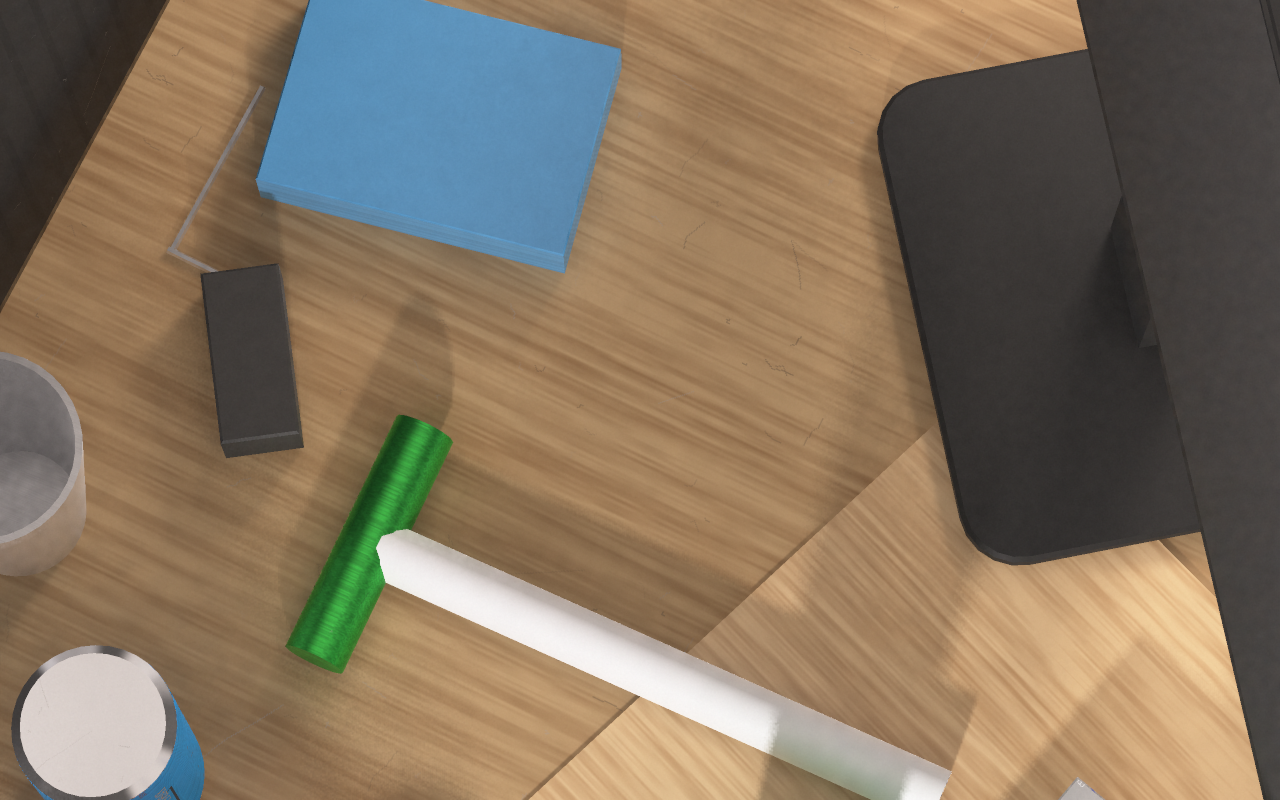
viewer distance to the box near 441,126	196 centimetres
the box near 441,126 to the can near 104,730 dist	32 centimetres
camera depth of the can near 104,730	179 centimetres
